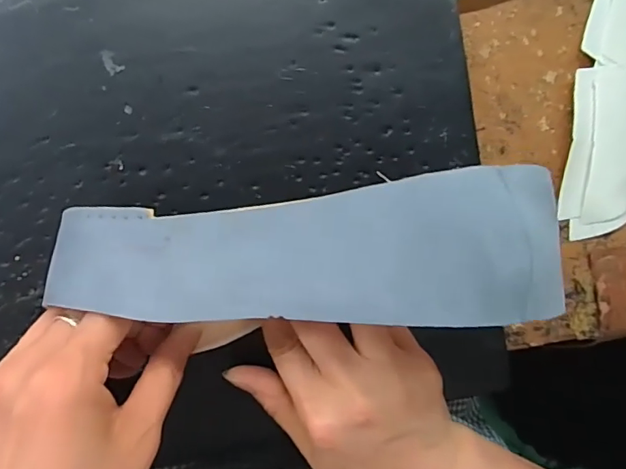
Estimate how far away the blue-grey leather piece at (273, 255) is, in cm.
21.1
